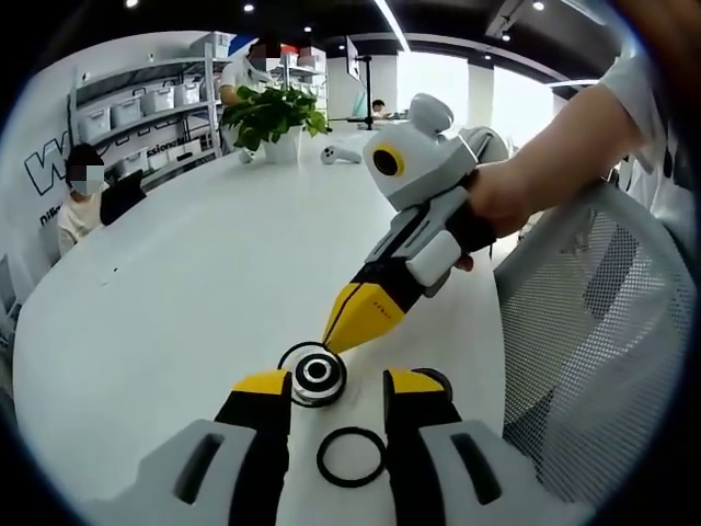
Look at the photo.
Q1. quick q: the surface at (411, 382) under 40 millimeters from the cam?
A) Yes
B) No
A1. B) No

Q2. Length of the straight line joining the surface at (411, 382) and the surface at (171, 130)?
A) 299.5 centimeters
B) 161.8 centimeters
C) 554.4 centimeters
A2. A) 299.5 centimeters

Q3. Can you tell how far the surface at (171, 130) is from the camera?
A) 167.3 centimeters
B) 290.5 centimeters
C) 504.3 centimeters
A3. A) 167.3 centimeters

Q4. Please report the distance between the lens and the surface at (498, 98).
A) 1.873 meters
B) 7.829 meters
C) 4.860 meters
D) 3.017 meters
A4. D) 3.017 meters

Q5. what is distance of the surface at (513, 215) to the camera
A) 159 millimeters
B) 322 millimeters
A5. A) 159 millimeters

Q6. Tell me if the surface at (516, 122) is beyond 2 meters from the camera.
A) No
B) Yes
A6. B) Yes

